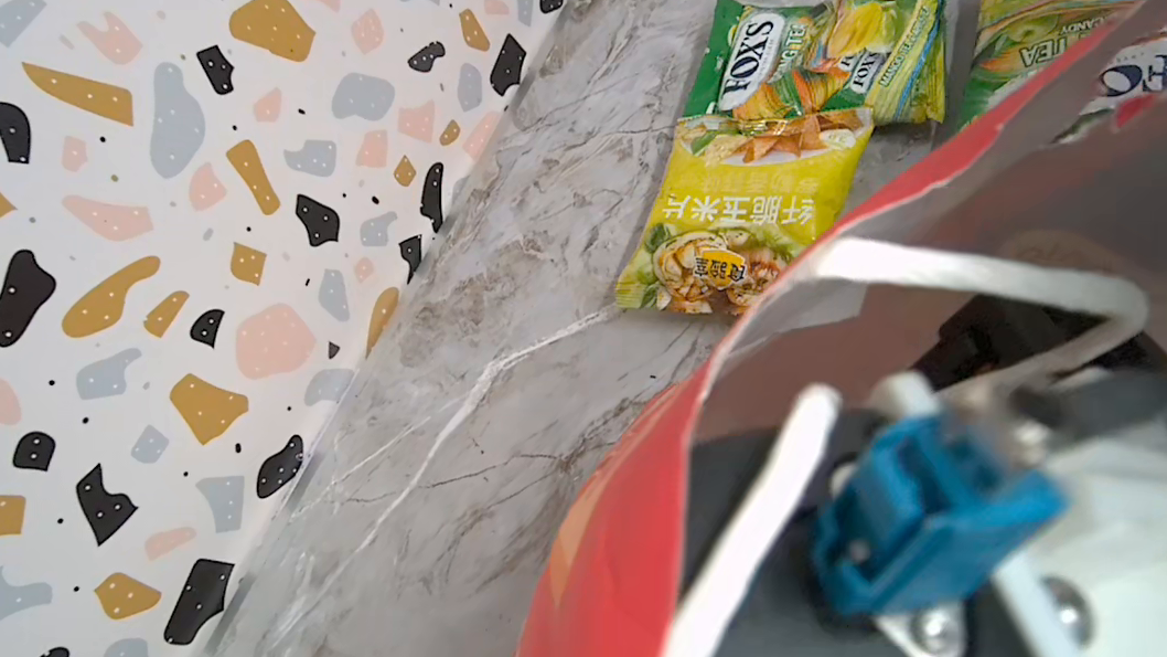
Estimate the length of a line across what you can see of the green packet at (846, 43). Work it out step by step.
Real size ≈ 15.7 cm
Edges: (708, 43), (943, 43)
Size in pixels = 943 − 708 = 235 px
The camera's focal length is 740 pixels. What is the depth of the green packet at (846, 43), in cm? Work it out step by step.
Distance from the camera = focal length × real size ÷ size in pixels = 740 × 15.7 ÷ 235 = 49.4 cm
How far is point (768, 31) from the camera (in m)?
0.523
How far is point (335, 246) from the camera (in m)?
0.578
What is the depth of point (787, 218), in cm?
42.0
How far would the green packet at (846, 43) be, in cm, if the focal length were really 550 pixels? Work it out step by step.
Distance from the camera = focal length × real size ÷ size in pixels = 550 × 15.7 ÷ 235 = 36.7 cm
